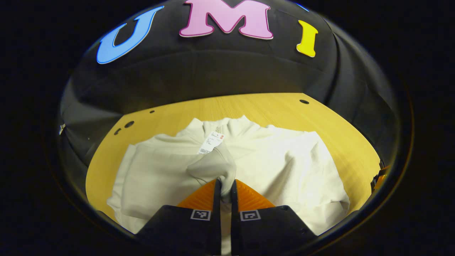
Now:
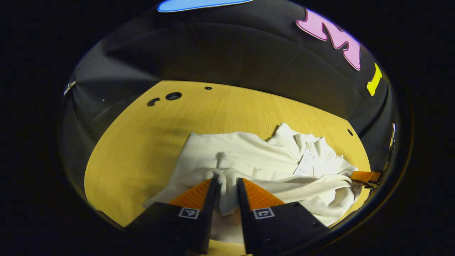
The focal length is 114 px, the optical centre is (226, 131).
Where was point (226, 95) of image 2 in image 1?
[162, 112]
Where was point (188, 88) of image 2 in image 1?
[139, 116]
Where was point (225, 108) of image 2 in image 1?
[157, 122]
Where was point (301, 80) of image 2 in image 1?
[217, 76]
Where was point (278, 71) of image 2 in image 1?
[193, 78]
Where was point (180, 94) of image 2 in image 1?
[133, 122]
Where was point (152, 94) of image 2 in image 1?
[117, 126]
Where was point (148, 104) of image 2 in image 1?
[114, 134]
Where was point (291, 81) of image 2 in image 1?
[209, 82]
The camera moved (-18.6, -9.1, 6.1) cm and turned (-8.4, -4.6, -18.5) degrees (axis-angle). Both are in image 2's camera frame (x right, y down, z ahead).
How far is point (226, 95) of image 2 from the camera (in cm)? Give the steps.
In image 1: (162, 112)
Lens distortion: too large to triangulate
Depth by eye: about 35.0 cm
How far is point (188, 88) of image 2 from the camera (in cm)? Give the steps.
In image 1: (139, 116)
Lens distortion: too large to triangulate
Depth by eye: about 35.6 cm
